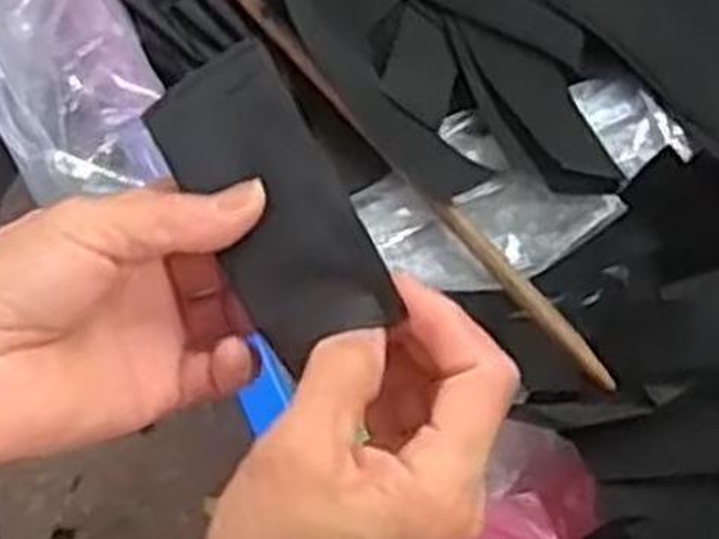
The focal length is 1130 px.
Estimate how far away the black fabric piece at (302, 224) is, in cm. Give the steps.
Edges: (202, 67), (342, 335)
Real span ≈ 9.6 cm
Apparent span = √((342 − 202)² + (335 − 67)²) = 302 px
Depth = focal length × real span ÷ apparent span = 1130 × 9.6 ÷ 302 = 35.9 cm
